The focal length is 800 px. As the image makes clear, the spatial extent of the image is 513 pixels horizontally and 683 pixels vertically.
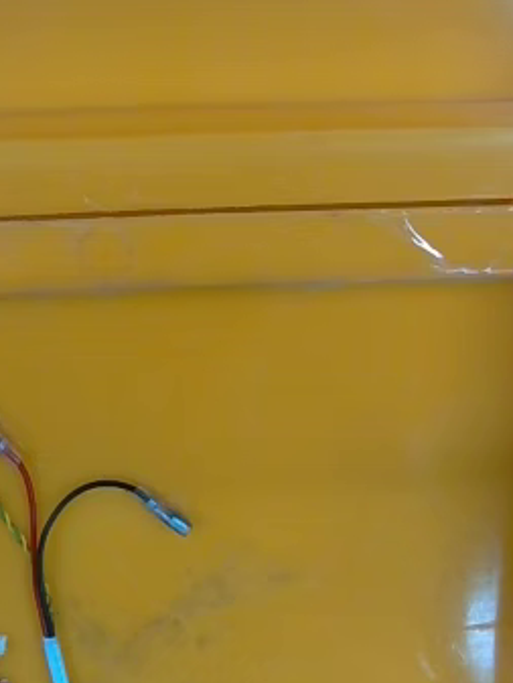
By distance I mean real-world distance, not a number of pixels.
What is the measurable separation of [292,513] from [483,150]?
136mm

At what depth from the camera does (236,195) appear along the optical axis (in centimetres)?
16.4

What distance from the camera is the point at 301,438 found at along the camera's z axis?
252 mm

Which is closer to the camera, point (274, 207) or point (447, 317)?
point (274, 207)

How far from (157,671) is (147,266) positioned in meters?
0.168

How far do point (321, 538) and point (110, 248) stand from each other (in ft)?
0.456

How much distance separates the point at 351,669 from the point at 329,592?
0.034 m

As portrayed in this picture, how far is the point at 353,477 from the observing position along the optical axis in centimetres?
25.7

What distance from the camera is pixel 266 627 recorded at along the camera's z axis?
27.0 centimetres

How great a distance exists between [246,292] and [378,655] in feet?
0.457

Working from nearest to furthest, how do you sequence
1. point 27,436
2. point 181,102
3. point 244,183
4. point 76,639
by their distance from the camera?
1. point 244,183
2. point 181,102
3. point 27,436
4. point 76,639

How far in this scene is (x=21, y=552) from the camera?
252 mm

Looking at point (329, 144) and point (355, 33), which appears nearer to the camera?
point (329, 144)

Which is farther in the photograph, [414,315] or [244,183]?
[414,315]

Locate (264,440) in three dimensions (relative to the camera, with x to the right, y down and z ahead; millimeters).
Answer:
(2, 31, 250)

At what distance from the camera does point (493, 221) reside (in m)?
0.171

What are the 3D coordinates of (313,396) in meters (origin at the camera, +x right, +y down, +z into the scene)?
(0.017, 0.017, 0.248)

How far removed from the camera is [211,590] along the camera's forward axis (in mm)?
264

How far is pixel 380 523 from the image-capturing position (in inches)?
10.37

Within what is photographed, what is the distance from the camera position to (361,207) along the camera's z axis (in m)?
0.168

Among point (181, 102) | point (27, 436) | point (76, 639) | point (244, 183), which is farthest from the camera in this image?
point (76, 639)

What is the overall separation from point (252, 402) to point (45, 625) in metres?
0.103

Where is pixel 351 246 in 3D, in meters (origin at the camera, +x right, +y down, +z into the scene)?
(0.020, -0.020, 0.169)
